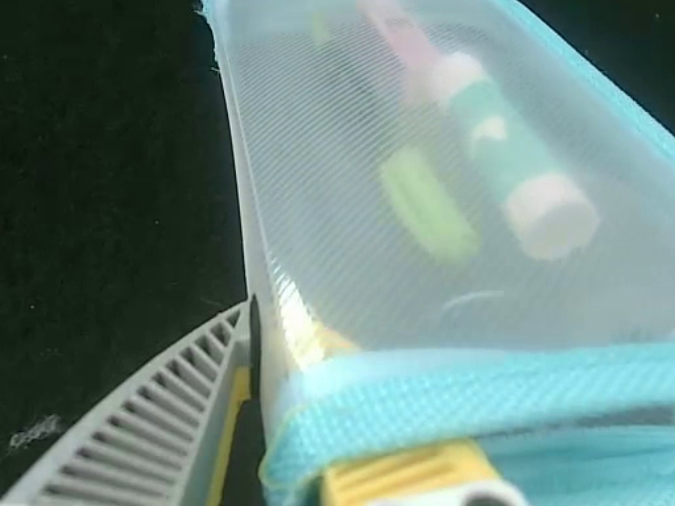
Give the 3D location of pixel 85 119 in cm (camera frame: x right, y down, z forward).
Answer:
(-10.1, -5.4, 23.7)

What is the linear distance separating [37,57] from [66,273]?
94mm

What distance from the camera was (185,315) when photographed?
0.722ft

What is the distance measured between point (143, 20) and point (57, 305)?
0.125 meters

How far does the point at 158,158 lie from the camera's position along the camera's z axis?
9.26 inches

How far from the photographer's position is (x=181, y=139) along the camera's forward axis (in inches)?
9.38

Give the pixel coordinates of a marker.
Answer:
(506, 166)

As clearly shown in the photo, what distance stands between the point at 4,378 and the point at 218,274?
82mm

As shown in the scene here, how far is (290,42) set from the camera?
249 millimetres

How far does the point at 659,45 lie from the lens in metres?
0.274

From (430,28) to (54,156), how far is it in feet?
0.542

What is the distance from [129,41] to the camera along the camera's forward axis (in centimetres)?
24.9

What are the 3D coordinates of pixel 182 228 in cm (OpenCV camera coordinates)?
(-6.0, -0.9, 22.9)

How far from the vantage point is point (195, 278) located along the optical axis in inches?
8.83

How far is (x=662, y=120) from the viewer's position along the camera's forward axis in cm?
26.3
